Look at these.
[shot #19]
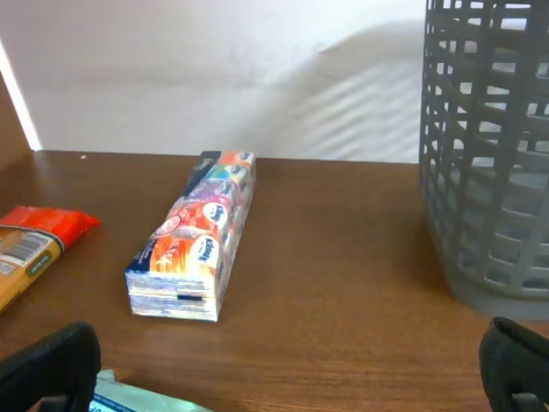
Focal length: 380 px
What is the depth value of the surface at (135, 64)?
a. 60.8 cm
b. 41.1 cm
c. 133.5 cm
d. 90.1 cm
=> a. 60.8 cm
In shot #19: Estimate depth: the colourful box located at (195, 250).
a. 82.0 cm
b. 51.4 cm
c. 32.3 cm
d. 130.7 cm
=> c. 32.3 cm
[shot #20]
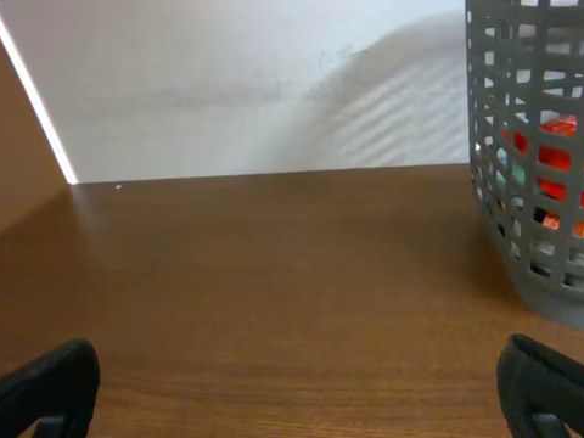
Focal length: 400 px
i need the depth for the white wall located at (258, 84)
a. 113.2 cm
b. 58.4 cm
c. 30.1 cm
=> b. 58.4 cm
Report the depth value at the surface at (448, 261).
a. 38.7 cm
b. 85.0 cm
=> a. 38.7 cm
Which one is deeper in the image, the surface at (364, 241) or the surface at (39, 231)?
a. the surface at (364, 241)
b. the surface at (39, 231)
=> b. the surface at (39, 231)
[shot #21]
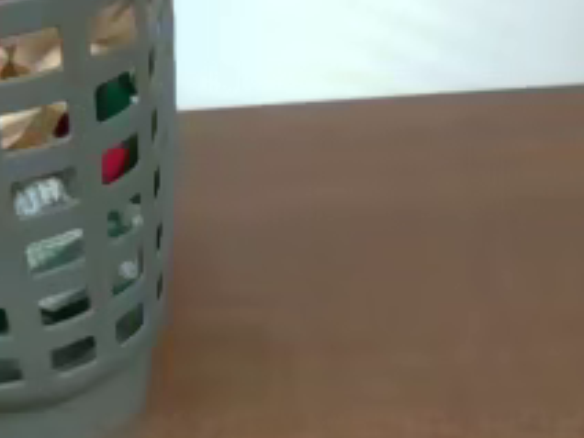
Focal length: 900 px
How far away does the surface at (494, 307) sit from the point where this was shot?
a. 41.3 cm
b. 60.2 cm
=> a. 41.3 cm
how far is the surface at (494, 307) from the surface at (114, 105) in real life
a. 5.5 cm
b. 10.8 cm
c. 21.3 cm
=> c. 21.3 cm
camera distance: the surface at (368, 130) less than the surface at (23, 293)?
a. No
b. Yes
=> a. No
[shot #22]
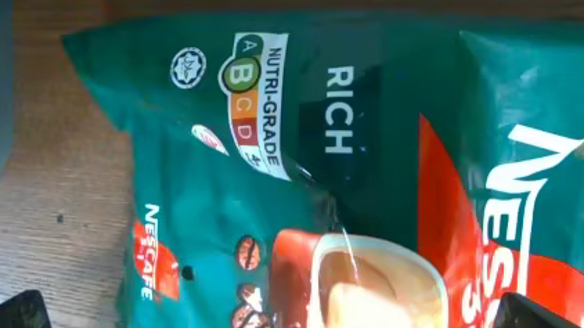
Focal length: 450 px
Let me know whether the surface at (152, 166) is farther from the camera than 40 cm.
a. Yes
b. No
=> b. No
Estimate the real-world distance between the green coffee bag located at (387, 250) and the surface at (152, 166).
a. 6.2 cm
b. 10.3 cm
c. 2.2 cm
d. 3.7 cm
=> b. 10.3 cm
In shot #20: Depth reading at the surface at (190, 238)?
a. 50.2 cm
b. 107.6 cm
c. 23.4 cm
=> a. 50.2 cm
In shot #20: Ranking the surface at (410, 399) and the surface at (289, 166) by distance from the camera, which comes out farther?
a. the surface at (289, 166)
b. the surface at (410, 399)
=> a. the surface at (289, 166)
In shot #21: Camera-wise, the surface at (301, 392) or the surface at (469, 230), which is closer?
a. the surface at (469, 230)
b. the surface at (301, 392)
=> b. the surface at (301, 392)
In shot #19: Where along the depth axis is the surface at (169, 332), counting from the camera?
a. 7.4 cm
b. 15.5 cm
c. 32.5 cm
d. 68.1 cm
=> c. 32.5 cm
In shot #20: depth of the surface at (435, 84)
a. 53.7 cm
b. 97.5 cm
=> a. 53.7 cm
